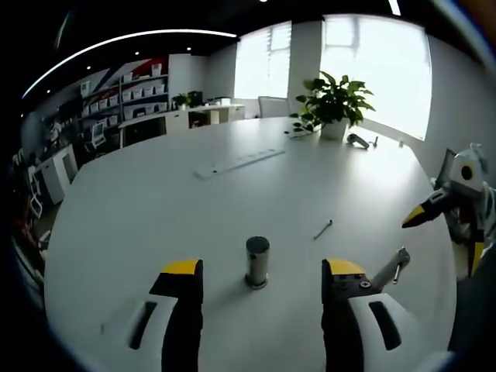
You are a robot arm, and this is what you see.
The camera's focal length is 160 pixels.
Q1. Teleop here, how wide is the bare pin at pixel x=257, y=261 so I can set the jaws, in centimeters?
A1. 1.8 centimeters

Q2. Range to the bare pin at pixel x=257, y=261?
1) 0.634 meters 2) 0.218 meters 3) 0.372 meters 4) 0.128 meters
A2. 4) 0.128 meters

